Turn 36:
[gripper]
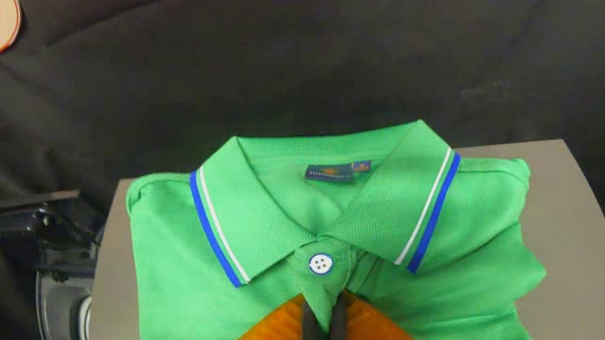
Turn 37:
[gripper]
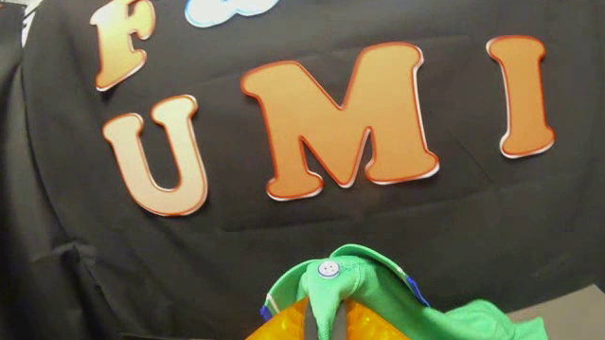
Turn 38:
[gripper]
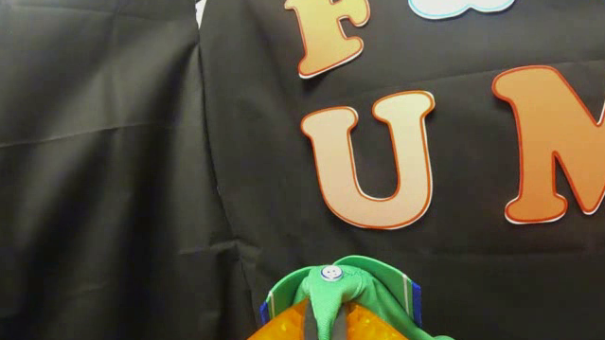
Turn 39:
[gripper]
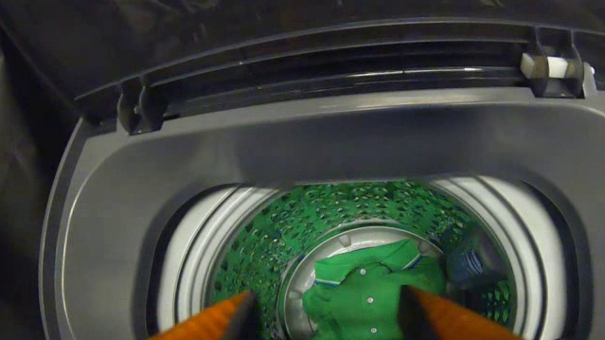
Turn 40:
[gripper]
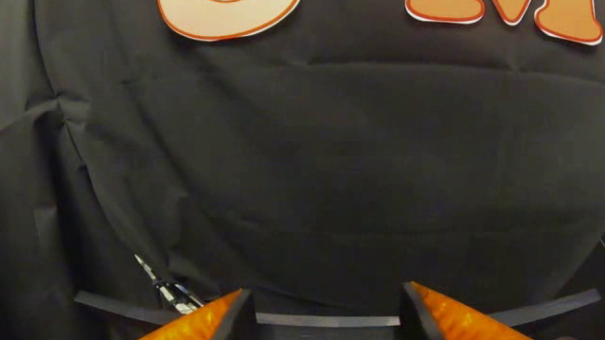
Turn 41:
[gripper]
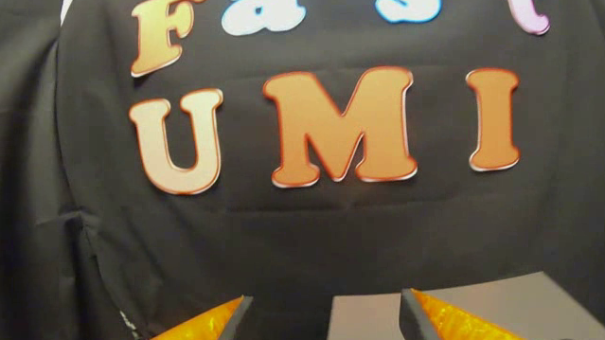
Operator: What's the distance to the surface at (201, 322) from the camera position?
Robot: The depth is 11.6 cm.
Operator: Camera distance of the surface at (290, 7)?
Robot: The depth is 71.5 cm.
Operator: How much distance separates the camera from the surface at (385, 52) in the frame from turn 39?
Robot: 14.3 cm.
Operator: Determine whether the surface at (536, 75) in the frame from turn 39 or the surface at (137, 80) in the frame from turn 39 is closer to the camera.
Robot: The closer one is the surface at (536, 75) in the frame from turn 39.
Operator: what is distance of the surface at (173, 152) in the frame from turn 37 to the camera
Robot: About 67.2 cm.
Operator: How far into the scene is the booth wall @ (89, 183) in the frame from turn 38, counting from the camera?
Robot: Maybe 57.0 cm.
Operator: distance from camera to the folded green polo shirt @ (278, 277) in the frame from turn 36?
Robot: Close to 14.6 cm.
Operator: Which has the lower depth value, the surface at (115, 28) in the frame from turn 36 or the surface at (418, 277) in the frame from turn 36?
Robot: The surface at (418, 277) in the frame from turn 36, it seems.
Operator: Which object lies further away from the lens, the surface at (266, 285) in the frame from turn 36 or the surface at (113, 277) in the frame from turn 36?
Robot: I think the surface at (113, 277) in the frame from turn 36.
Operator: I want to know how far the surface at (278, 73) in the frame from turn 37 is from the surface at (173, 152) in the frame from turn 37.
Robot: Roughly 31.9 cm in a straight line.
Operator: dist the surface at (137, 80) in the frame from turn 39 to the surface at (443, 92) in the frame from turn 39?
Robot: 17.8 cm or so.
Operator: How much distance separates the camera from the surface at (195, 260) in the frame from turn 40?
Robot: It's 74.5 cm away.
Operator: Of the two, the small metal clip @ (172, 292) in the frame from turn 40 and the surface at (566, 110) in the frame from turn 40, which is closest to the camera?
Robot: The surface at (566, 110) in the frame from turn 40 is closest.
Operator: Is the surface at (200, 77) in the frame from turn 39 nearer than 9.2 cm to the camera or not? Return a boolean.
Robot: false
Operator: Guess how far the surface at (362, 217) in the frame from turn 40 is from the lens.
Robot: It's roughly 57.8 cm from the lens.
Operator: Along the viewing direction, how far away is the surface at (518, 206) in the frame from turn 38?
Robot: Looks like 44.9 cm.
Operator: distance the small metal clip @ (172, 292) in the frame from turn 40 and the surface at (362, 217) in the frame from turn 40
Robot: That's roughly 54.3 cm.
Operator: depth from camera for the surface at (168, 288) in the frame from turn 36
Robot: 15.5 cm, roughly.
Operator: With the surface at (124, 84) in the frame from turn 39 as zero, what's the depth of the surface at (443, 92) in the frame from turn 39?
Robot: Roughly -3.9 cm.
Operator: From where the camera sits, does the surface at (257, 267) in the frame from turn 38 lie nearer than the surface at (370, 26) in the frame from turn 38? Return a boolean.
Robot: false
